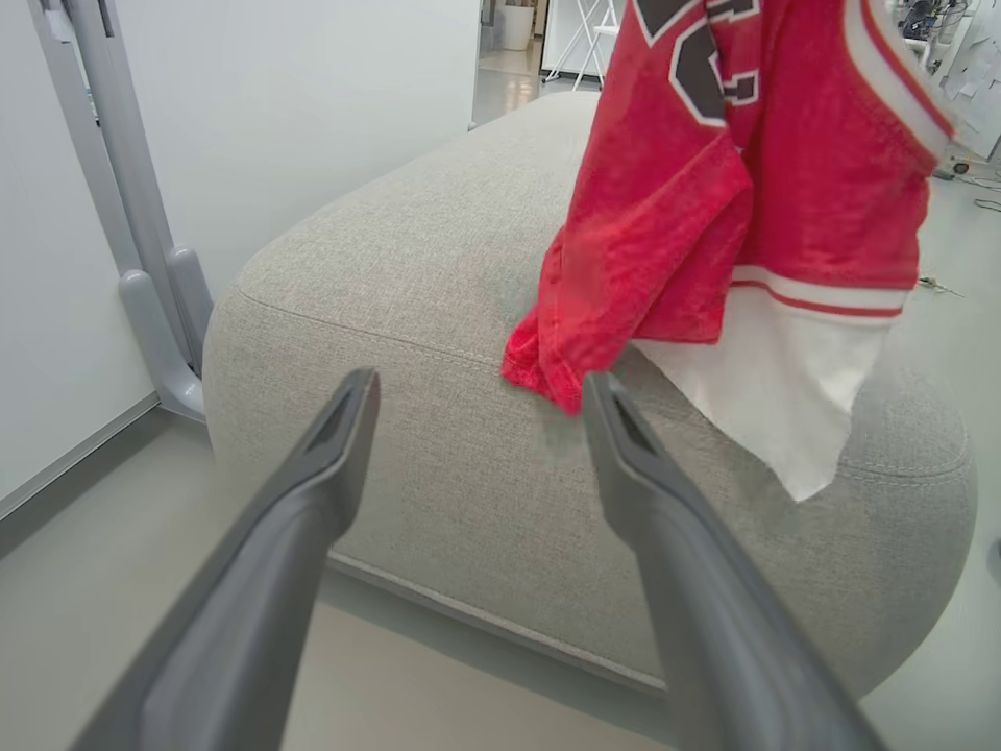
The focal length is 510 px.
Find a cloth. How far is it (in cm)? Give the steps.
Pixel: (731, 259)
Opposite edges: (583, 160), (916, 279)
Span in the image = √((916 - 583)² + (279 - 160)²) = 354 px
Real span ≈ 14.6 cm
Distance = focal length · real span / span in the image = 510 · 14.6 / 354 = 21.0 cm
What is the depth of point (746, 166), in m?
0.209
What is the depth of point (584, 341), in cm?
25.0
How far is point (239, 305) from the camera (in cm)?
38.7
